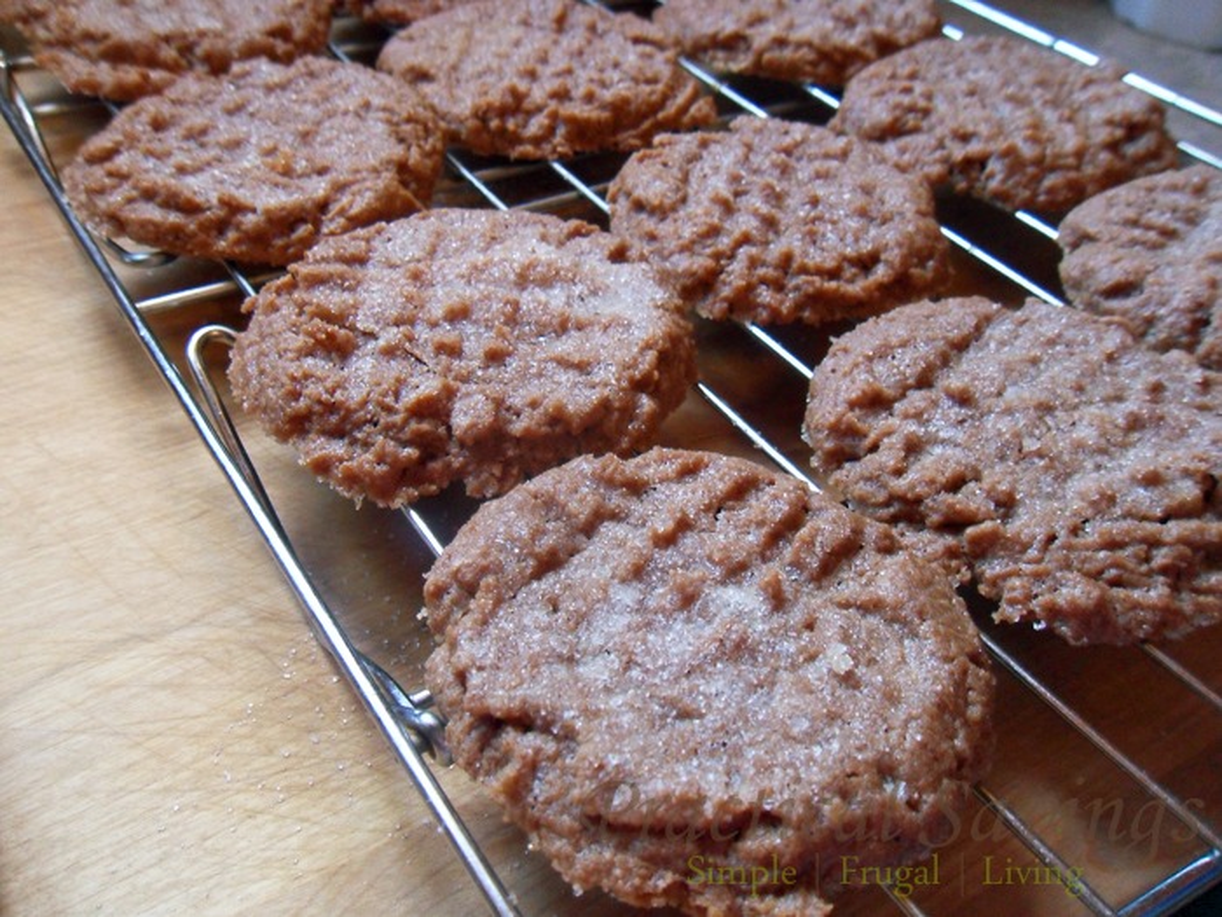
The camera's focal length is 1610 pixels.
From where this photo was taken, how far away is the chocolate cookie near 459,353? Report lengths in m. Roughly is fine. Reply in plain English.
The chocolate cookie near 459,353 lies at roughly 0.24 m from the camera.
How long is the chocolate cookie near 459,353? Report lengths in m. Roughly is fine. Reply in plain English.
Based on the photo, the length of the chocolate cookie near 459,353 is estimated at 0.07 m.
